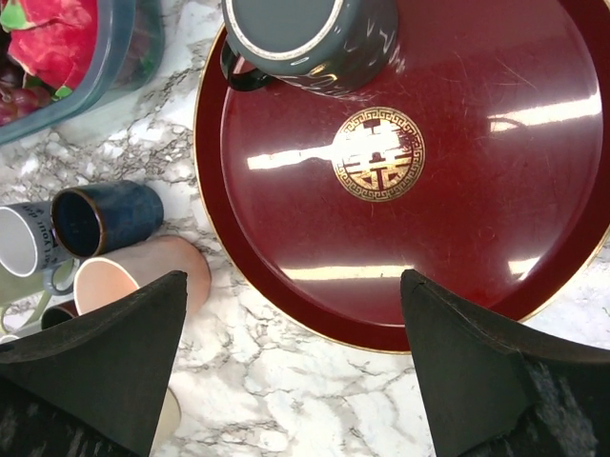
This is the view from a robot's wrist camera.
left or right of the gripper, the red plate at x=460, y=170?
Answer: From the hand's current position, the red plate at x=460, y=170 is to the right.
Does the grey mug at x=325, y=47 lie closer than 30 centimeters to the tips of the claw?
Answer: yes
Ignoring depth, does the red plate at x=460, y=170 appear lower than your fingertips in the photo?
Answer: No.
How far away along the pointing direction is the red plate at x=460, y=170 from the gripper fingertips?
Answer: Counting only the direction the gripper points, the red plate at x=460, y=170 is ahead of the jaw tips by 118 millimeters.
